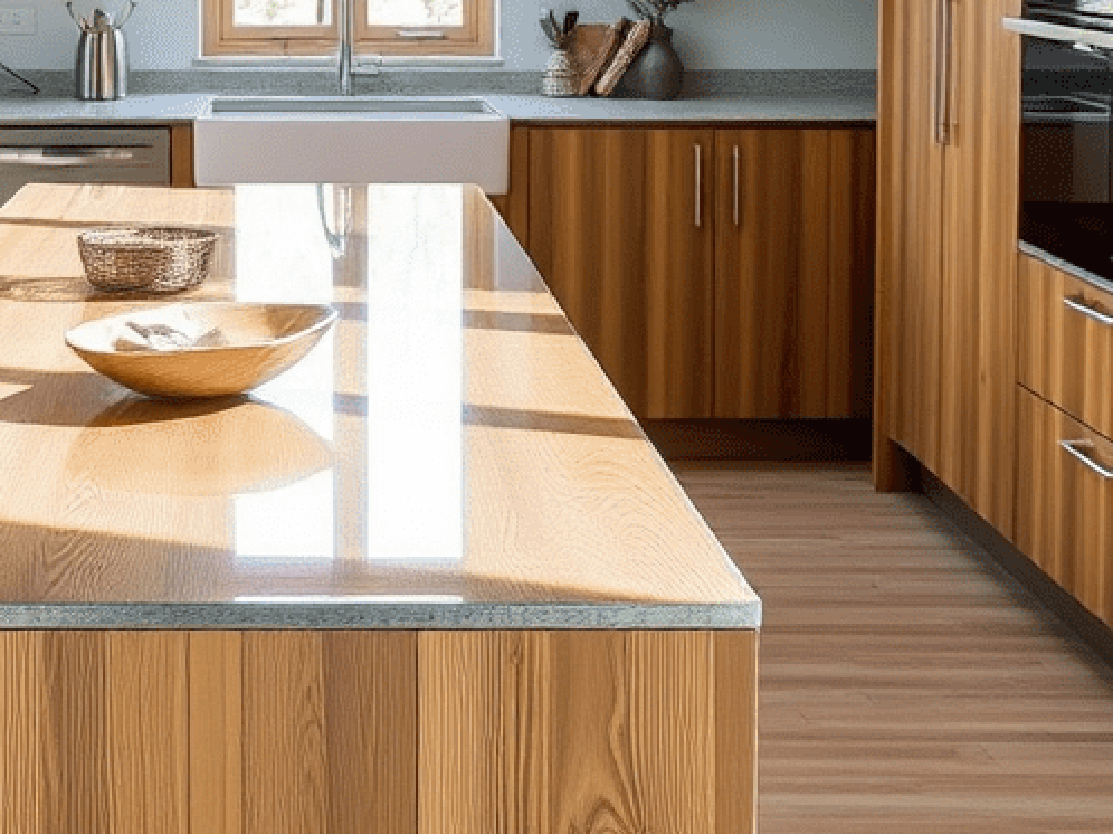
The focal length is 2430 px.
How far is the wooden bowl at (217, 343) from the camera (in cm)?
239.3
